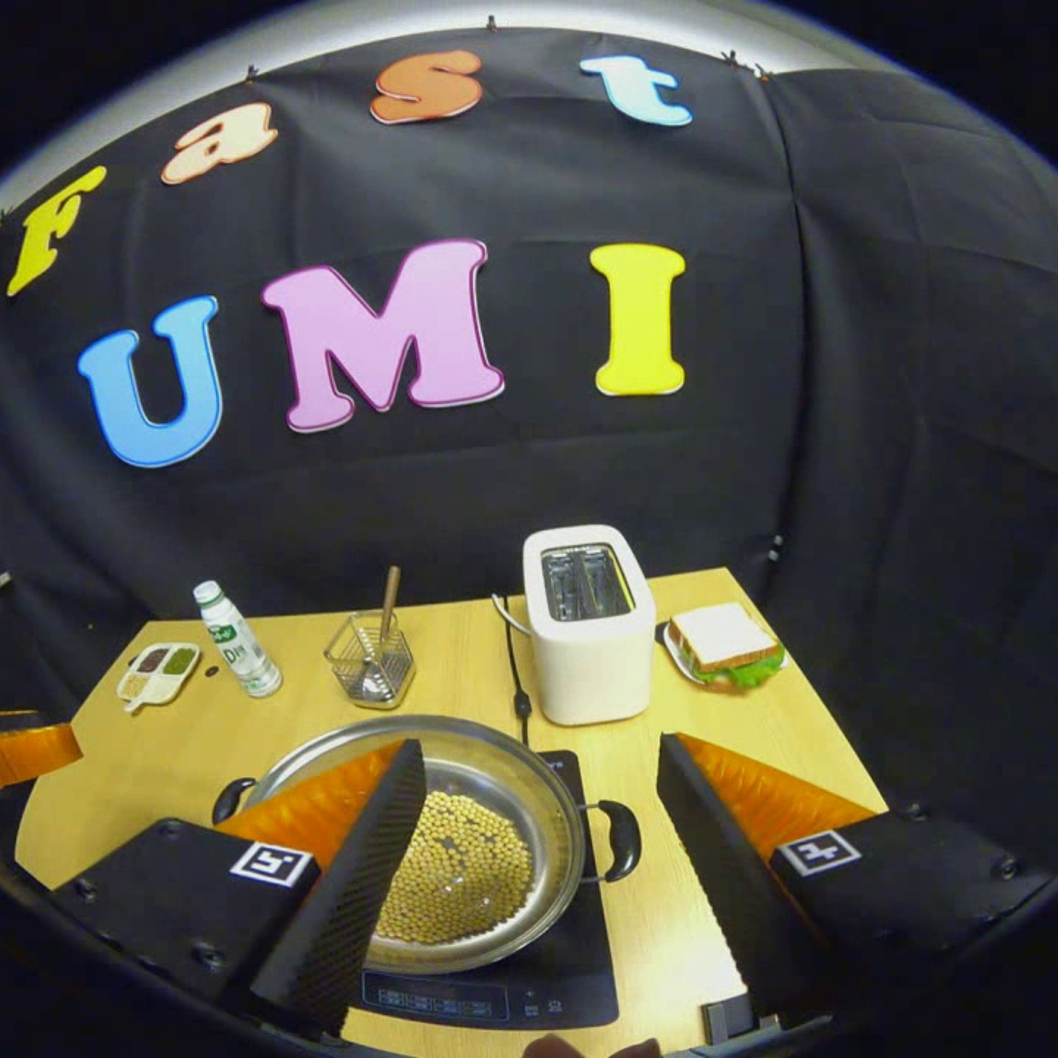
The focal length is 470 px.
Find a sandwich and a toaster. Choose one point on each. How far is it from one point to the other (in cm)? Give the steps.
Sandwich: at (722, 647), depth ~ 53.2 cm
Toaster: at (587, 623), depth ~ 45.2 cm
Difference in the image plane ~ 18.6 cm
Depth difference = 53.2 - 45.2 = 8.0 cm
Straight-line distance = sqrt(difference in the image plane**2 + depth difference**2) = sqrt(18.6**2 + 8.0**2) = 20.2 cm
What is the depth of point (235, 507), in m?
0.782
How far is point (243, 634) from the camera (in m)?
0.554
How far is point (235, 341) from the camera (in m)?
0.647
